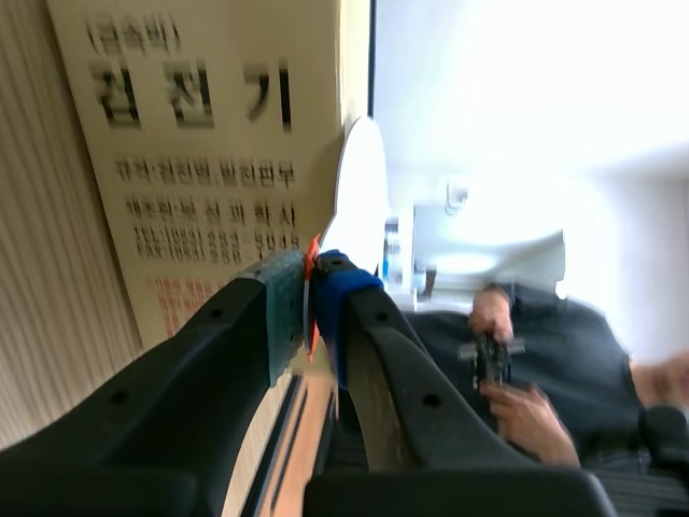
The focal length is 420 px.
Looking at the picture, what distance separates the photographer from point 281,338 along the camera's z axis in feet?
0.33

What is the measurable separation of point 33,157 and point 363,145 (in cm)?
11.7

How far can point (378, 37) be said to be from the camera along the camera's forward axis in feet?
5.10

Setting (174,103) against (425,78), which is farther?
(425,78)

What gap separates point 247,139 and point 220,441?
4.19 inches

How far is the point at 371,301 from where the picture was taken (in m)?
0.09

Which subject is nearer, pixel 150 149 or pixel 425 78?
pixel 150 149

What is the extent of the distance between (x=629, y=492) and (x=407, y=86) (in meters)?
1.63

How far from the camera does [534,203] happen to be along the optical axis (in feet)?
8.41

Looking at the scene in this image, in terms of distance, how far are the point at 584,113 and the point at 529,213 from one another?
769mm

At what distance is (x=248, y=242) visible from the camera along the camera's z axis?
171 mm

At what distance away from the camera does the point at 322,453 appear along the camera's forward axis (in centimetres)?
74.7

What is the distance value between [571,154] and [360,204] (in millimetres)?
2501

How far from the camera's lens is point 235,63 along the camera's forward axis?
139 mm

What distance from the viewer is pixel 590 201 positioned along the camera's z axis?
98.88 inches

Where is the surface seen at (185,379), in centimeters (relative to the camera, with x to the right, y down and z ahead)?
(-2.6, 1.9, 6.6)

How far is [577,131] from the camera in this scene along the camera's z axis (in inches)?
81.69

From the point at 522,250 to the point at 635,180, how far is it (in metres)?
0.76

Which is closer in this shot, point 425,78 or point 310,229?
point 310,229

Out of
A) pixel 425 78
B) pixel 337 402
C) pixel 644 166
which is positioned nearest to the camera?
pixel 337 402

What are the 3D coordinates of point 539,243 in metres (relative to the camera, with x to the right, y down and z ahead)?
(1.222, -0.078, 2.712)

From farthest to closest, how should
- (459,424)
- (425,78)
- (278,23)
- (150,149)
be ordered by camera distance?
(425,78), (150,149), (278,23), (459,424)

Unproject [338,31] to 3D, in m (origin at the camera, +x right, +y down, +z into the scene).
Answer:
(-0.004, -0.070, 0.131)
